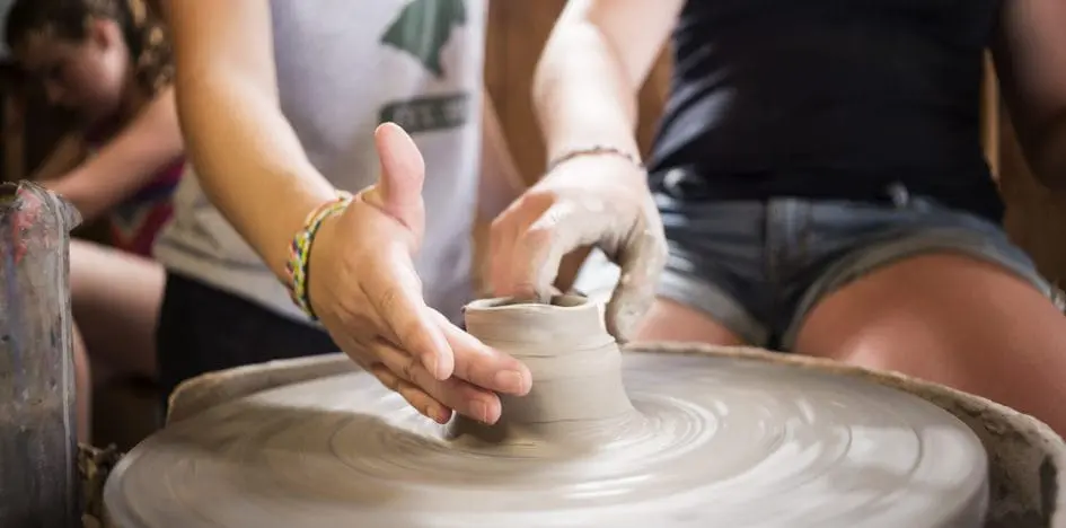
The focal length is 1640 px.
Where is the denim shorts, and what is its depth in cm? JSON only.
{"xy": [802, 254], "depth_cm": 135.4}
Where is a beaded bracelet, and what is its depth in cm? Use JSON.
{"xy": [306, 249], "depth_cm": 109.2}
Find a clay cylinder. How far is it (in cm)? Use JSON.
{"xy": [554, 370], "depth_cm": 103.6}
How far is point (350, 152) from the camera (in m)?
1.47
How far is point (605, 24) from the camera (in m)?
1.42
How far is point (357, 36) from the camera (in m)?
1.46
